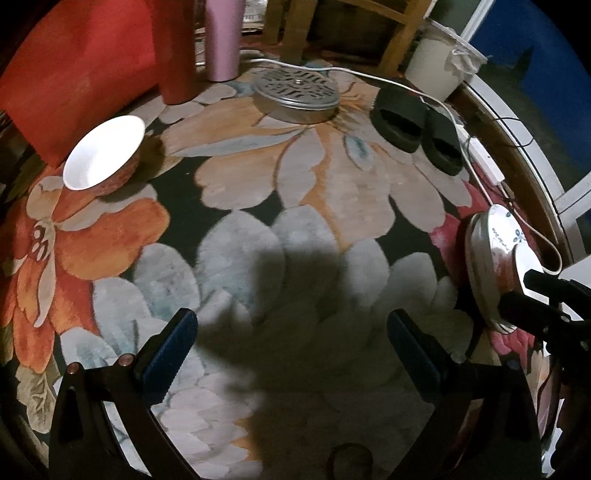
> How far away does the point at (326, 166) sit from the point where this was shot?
27.1 cm from the camera.
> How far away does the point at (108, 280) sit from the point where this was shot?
16.8 cm from the camera.
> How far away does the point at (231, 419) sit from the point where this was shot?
14.9 cm from the camera.
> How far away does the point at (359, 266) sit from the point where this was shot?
22.8 cm from the camera.
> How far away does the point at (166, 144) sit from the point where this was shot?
24.0 cm from the camera.
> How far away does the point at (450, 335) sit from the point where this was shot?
21.7 cm from the camera.
